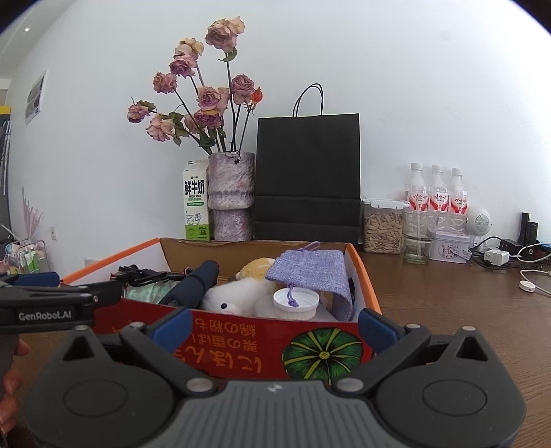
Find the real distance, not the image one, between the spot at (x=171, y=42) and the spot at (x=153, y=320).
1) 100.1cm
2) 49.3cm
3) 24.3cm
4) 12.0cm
1)
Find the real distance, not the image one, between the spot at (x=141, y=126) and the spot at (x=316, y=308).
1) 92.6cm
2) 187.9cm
1)
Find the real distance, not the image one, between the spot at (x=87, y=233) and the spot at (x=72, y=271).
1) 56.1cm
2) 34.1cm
2)
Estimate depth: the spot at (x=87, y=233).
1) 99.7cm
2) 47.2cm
1)
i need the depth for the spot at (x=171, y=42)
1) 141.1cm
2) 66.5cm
2)
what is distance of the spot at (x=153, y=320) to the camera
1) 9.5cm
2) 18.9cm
2)
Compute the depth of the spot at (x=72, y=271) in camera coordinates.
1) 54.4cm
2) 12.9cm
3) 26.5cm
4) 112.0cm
4)
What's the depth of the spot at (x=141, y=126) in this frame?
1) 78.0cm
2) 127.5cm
1)
